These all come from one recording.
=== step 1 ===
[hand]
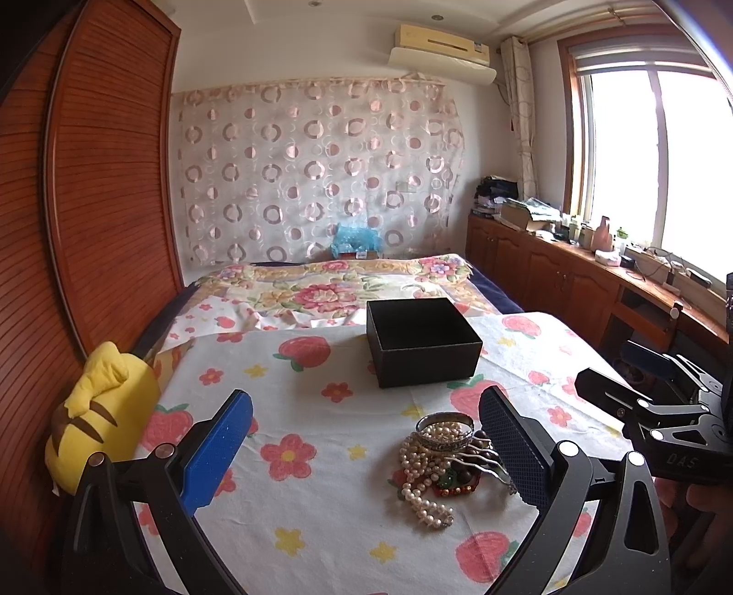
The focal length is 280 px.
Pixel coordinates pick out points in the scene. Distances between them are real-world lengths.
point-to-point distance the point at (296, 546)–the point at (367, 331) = 0.30m
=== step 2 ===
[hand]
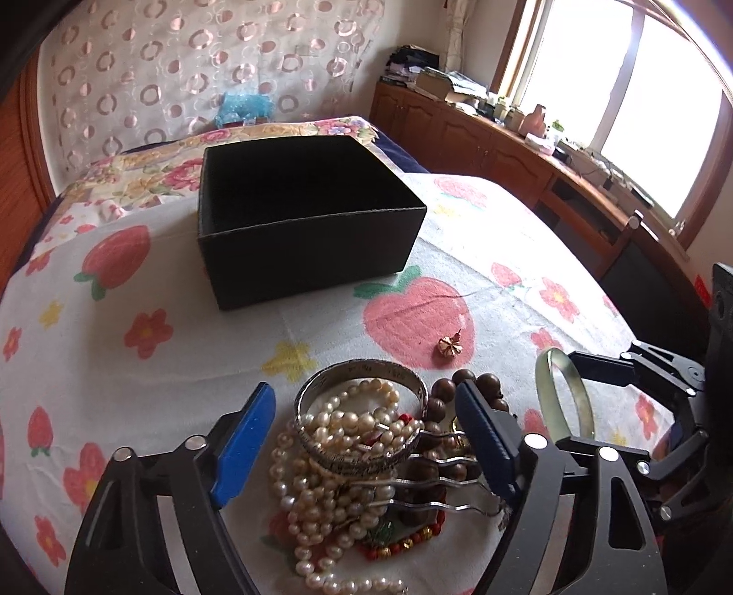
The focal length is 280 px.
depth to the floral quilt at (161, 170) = 0.74m
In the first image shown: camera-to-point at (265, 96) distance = 1.53m
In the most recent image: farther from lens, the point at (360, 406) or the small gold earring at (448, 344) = the small gold earring at (448, 344)
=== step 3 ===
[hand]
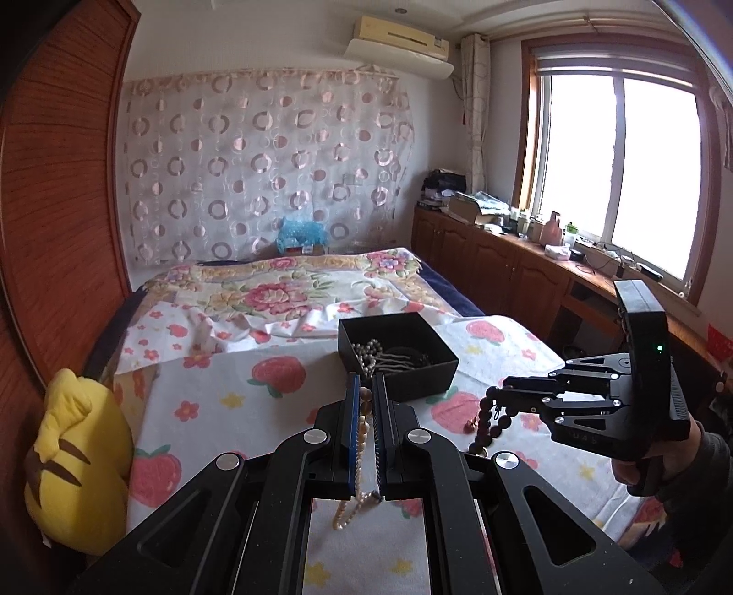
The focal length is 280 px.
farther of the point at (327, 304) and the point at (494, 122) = the point at (494, 122)
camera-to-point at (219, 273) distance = 1.26m
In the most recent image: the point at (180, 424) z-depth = 0.27m
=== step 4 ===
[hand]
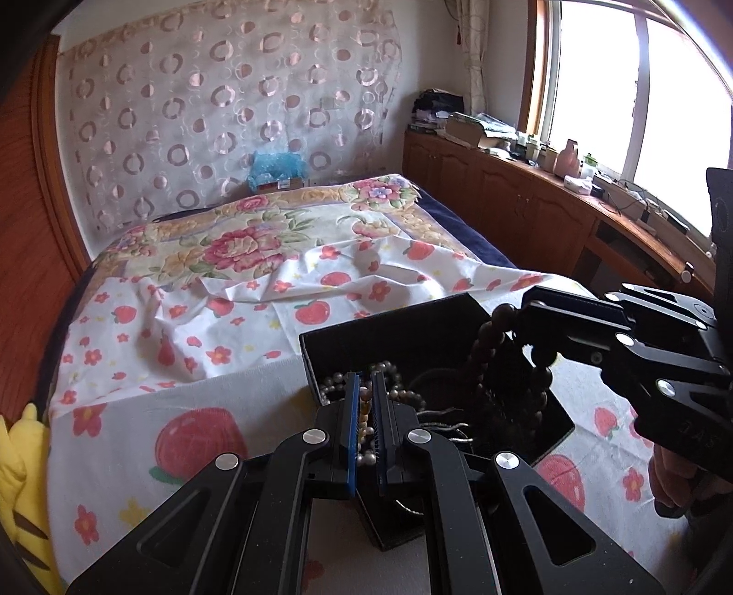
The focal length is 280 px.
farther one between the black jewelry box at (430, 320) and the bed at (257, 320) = the bed
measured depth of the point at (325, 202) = 1.11m
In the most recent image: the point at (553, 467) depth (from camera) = 0.15m
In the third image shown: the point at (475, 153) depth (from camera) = 1.87m
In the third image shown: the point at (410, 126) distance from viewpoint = 1.93m
